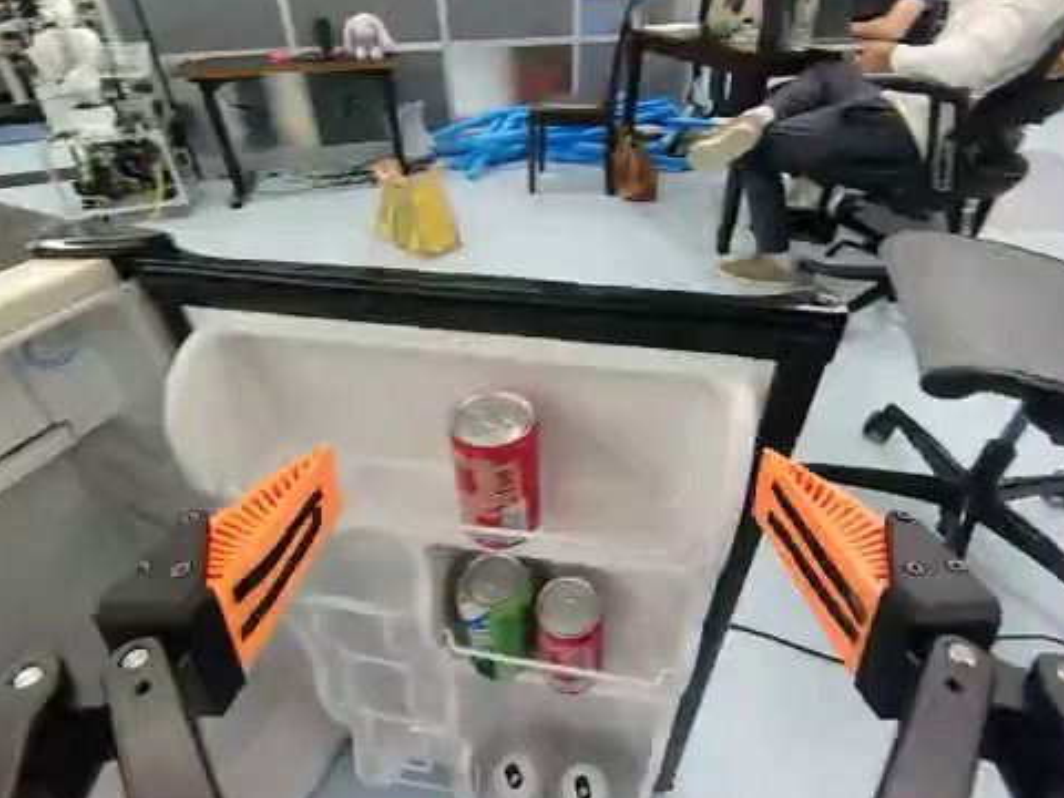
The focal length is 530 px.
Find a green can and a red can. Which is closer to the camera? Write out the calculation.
Green can: pixel (493, 615), depth ≈ 43.3 cm
Red can: pixel (493, 462), depth ≈ 33.0 cm
Comparison: 33.0 < 43.3
Answer: red can
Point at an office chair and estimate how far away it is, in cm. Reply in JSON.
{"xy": [1058, 353], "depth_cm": 70.7}
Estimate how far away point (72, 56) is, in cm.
217.7
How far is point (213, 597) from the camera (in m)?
0.11
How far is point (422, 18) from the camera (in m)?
3.08
